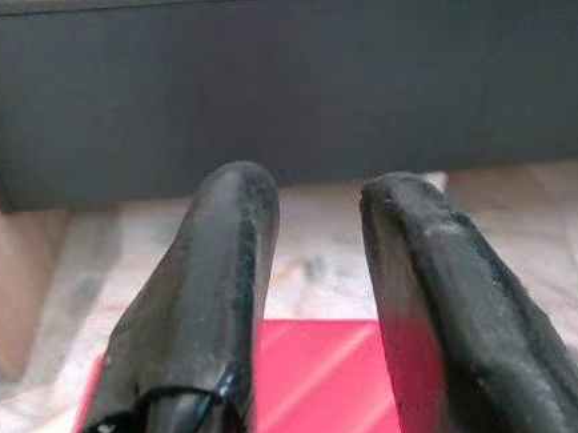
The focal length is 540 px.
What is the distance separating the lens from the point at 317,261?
3.533 feet

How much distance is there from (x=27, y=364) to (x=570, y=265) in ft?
3.312

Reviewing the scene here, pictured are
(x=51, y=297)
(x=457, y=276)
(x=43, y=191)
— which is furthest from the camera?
(x=51, y=297)

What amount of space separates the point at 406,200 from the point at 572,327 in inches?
39.64

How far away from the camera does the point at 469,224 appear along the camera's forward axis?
0.242ft

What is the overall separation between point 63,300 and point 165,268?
1056mm

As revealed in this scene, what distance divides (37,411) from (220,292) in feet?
3.081

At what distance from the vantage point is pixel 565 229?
1.117 metres

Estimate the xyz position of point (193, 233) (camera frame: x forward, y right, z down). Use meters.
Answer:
(0.071, -0.013, 0.002)

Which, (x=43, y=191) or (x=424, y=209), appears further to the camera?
(x=43, y=191)

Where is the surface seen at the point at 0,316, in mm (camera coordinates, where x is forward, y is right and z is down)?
(850, -452, 155)

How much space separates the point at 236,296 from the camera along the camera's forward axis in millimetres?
62

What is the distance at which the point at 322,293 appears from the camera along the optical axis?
101.6 cm

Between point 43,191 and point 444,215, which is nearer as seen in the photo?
point 444,215

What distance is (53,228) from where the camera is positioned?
3.526 feet

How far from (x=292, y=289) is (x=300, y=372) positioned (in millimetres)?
620

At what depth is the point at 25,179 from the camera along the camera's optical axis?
0.836 meters

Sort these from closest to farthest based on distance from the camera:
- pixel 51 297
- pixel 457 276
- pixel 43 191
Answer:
1. pixel 457 276
2. pixel 43 191
3. pixel 51 297

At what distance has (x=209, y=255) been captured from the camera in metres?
0.066

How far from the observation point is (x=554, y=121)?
0.884m

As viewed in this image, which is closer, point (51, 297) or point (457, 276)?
point (457, 276)

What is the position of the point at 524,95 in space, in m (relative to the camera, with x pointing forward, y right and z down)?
(0.844, 0.375, -0.195)

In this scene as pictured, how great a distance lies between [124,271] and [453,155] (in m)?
0.665
